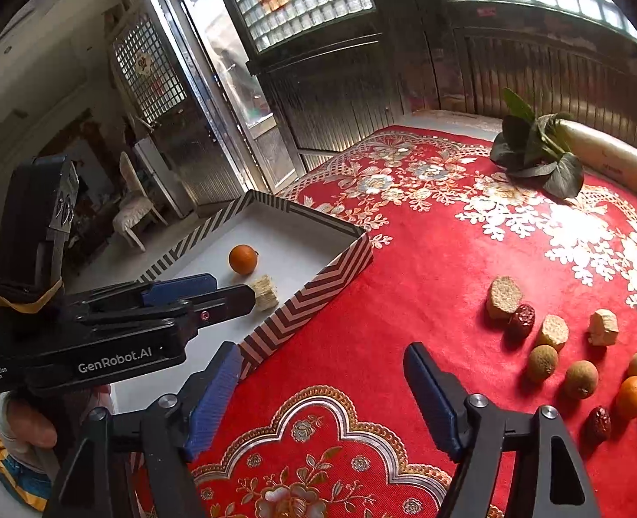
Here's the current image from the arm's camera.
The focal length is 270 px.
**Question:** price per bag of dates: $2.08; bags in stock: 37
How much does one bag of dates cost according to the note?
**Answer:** $2.08 per bag

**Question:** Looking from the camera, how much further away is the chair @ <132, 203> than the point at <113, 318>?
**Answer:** 2321 mm

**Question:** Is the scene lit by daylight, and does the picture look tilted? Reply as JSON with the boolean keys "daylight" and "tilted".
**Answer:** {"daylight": true, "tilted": true}

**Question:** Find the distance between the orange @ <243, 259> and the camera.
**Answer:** 281 mm

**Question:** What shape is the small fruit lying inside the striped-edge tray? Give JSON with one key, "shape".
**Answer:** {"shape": "round"}

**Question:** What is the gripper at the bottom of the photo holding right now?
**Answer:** The gripper isn't holding anything; its jaws are open and empty.

